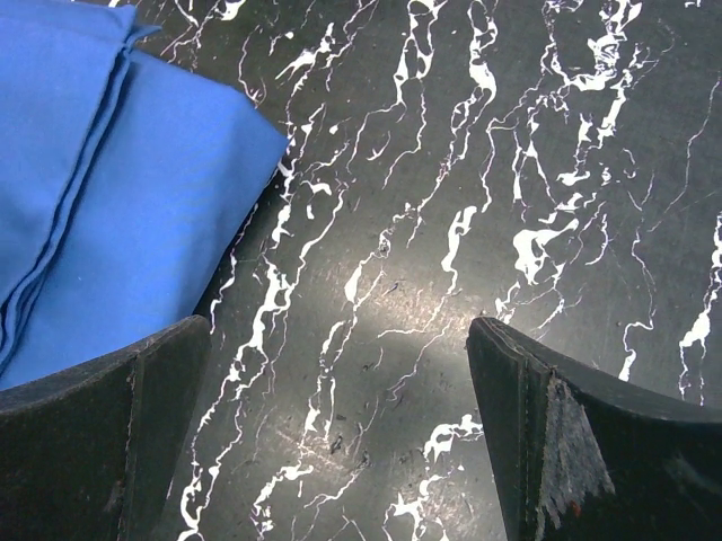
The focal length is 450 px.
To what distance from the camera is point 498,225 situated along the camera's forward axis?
0.32 m

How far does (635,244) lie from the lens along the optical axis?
31.5 cm

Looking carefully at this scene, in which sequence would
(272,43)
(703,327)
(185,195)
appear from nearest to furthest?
(185,195), (703,327), (272,43)

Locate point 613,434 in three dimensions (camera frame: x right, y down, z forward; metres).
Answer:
(0.039, 0.025, 0.068)

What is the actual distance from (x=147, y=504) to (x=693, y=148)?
0.39 m

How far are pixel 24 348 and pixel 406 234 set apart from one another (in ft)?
0.86

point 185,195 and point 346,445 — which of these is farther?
point 346,445

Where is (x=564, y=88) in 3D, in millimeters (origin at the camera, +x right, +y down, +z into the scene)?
(154, -142, 334)

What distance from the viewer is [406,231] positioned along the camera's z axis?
1.076 feet

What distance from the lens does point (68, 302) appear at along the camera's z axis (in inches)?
10.77

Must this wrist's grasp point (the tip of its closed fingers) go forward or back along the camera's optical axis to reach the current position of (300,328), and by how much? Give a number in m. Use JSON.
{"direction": "forward", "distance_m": 0.175}

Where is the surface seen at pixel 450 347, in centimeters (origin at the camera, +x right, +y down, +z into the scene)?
(6.3, 5.2, 31.5)

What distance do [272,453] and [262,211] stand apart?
17.7 cm

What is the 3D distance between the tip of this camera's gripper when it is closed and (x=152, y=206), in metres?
0.18

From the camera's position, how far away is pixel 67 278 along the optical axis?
275mm

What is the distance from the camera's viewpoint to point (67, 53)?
0.912 feet

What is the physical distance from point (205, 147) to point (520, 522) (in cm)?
25.4

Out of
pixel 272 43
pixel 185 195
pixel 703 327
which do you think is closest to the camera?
pixel 185 195

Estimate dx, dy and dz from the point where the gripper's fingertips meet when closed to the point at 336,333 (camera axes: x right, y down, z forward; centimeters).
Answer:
(-1.0, 2.5, 17.2)

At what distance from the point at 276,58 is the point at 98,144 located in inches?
6.11

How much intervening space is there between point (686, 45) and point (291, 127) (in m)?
0.31

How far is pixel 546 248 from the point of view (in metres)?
0.32

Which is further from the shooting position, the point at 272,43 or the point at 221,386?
the point at 272,43

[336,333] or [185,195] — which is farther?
[336,333]

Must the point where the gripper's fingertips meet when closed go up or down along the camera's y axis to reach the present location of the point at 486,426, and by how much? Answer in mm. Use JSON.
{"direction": "down", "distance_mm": 28}

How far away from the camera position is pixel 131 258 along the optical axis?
26.9 cm

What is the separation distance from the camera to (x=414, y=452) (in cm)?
30.7
